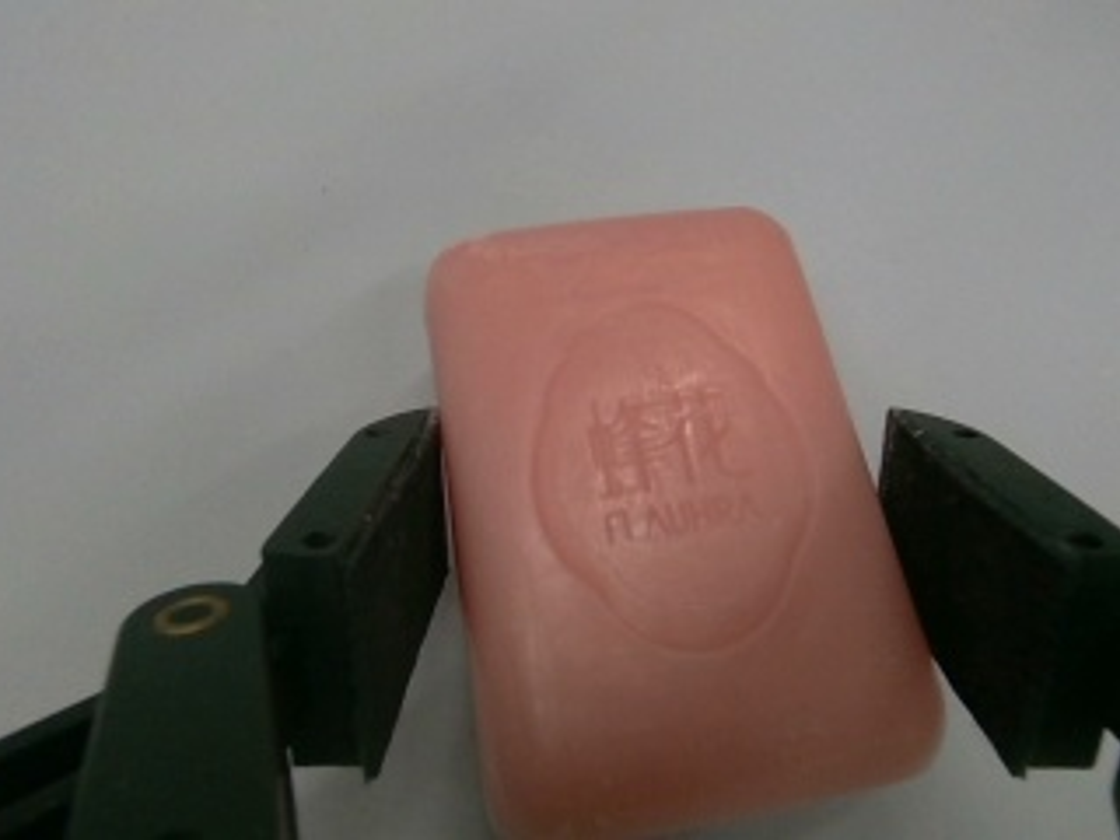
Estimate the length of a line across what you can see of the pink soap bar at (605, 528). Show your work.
Real size ≈ 4.6 cm
Edge pixels: (455, 548), (871, 495)
Apparent size = √((871 − 455)² + (548 − 495)²) = 419 px
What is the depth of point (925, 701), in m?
0.078
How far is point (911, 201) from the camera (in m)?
0.143
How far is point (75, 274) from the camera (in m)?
0.127
